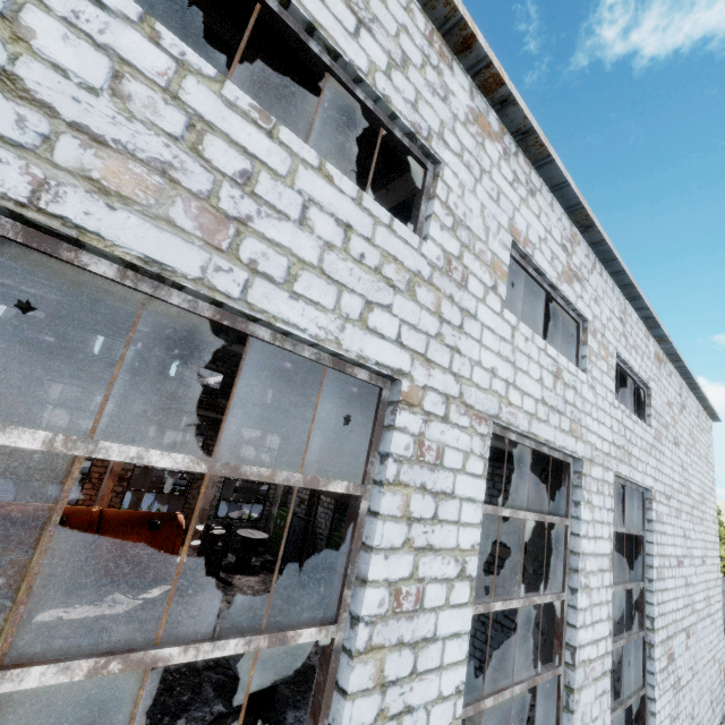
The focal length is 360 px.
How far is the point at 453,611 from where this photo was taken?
3.58 meters

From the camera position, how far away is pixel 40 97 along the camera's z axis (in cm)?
181

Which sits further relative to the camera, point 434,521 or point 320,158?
point 434,521

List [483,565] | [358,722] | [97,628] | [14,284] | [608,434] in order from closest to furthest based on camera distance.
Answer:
[358,722]
[608,434]
[97,628]
[483,565]
[14,284]

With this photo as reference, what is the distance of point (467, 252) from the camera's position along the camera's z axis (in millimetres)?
4234

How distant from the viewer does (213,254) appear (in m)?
2.31

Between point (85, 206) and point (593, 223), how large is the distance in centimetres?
742

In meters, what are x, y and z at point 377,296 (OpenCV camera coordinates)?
(0.14, -0.59, 3.24)

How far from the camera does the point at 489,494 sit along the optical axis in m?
12.5

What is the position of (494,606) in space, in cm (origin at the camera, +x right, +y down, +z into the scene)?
(157, 290, 430)

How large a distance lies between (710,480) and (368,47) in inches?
764

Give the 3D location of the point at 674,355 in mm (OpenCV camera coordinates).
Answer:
(9235, -218, 10727)

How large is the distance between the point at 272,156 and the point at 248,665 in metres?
10.6

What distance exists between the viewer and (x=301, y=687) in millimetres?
9336

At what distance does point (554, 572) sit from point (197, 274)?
24.1 feet

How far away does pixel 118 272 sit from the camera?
6.88 feet

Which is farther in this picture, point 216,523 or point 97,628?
point 216,523

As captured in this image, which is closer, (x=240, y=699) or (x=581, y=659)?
(x=581, y=659)

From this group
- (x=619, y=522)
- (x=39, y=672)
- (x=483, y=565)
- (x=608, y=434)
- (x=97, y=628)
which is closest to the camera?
(x=39, y=672)

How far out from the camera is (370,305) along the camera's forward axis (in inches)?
125

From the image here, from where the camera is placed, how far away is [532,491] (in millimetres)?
7039

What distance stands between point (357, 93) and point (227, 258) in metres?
2.27

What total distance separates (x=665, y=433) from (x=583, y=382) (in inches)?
239
